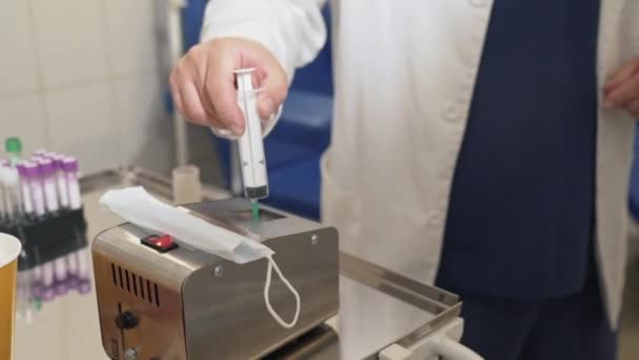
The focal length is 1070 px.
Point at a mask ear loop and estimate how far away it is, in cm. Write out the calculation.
Position in the image: (287, 285)
Opposite edges: (268, 256), (290, 327)
Apparent size = √((290 − 268)² + (327 − 256)²) = 74 px
Physical size ≈ 6.3 cm
Distance = focal length × physical size / apparent size = 1070 × 6.3 / 74 = 91.1 cm
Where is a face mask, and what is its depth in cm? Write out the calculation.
Position in the image: (197, 235)
Opposite edges: (110, 191), (297, 294)
Apparent size = √((297 − 110)² + (294 − 191)²) = 213 px
Physical size ≈ 17.8 cm
Distance = focal length × physical size / apparent size = 1070 × 17.8 / 213 = 89.4 cm
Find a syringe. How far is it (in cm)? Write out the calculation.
Position in the image: (251, 141)
Opposite edges: (245, 68), (258, 218)
Apparent size = √((258 − 245)² + (218 − 68)²) = 151 px
Physical size ≈ 13.4 cm
Distance = focal length × physical size / apparent size = 1070 × 13.4 / 151 = 95.0 cm
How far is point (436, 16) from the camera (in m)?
1.24
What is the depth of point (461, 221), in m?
1.29
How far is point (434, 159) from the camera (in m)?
1.27
